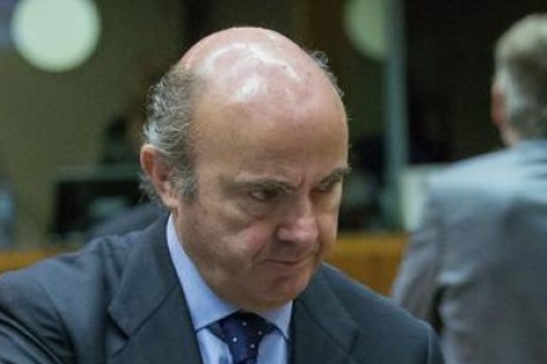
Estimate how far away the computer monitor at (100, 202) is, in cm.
798.4
